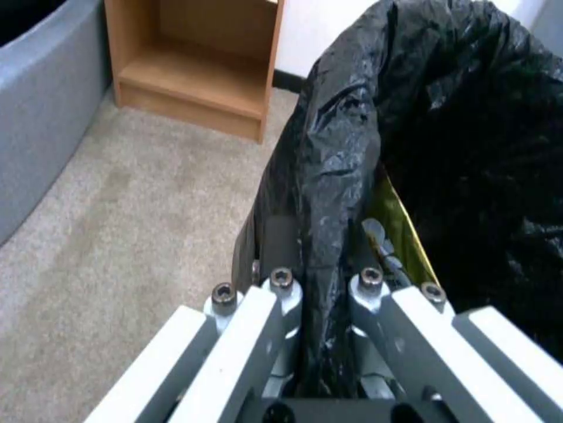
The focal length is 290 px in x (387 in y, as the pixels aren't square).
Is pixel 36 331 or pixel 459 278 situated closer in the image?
pixel 459 278

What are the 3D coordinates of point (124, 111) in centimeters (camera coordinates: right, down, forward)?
(-41.0, -19.3, 74.7)

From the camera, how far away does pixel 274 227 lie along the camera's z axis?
0.362ft

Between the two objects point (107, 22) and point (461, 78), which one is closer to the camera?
point (461, 78)

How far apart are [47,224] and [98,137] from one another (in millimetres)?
225

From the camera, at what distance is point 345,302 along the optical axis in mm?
91

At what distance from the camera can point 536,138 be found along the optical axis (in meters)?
0.182

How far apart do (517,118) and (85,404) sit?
19.35 inches

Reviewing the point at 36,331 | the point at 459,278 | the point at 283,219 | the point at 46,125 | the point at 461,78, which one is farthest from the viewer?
the point at 46,125

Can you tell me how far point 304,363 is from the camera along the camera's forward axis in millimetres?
91

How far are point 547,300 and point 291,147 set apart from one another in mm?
197

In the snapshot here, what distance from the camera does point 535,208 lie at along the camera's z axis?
0.637 ft

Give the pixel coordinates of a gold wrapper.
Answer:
(399, 225)

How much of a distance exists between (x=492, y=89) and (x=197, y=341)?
20.0cm

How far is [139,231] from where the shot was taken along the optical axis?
0.537 meters

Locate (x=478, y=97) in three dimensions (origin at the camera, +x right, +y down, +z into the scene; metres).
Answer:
(0.125, -0.053, 0.181)

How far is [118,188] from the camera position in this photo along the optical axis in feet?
1.934

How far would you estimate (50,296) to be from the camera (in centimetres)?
42.7
